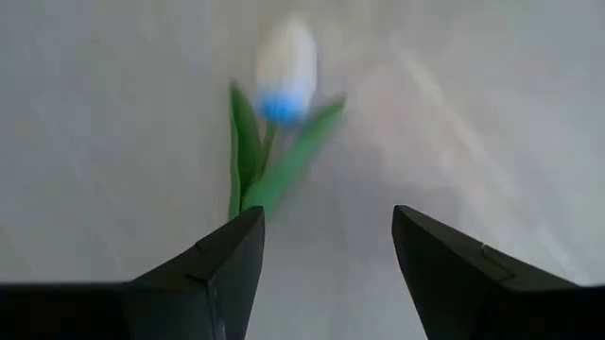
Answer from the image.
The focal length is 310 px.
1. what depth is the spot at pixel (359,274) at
The image puts the spot at pixel (359,274) at a depth of 167 mm.
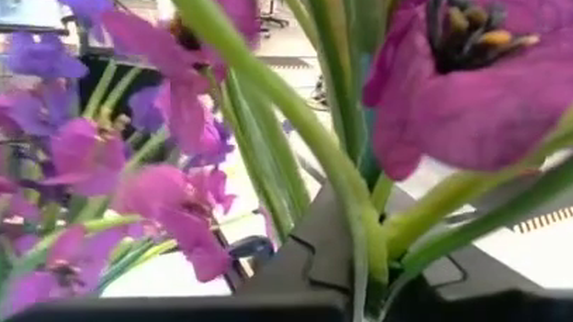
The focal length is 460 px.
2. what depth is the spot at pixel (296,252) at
The image puts the spot at pixel (296,252) at a depth of 70 mm.
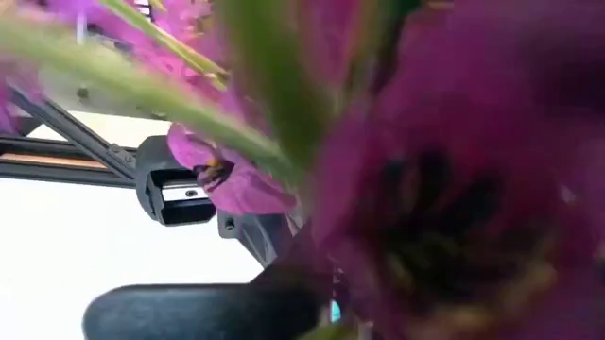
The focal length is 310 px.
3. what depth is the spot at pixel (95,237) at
The image puts the spot at pixel (95,237) at a depth of 357 mm.
